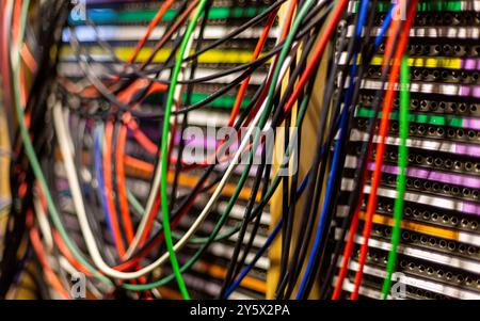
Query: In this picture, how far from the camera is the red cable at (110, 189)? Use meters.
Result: Maybe 0.659 meters.
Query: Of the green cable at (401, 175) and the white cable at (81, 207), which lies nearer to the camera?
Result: Pretty sure it's the green cable.
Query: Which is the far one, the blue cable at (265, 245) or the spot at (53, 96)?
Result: The spot at (53, 96) lies farther out.
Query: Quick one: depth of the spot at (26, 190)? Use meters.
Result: Close to 0.678 meters.
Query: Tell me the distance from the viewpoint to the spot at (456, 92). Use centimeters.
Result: Its depth is about 54.4 centimeters.
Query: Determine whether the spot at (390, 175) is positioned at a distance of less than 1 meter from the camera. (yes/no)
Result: Yes.
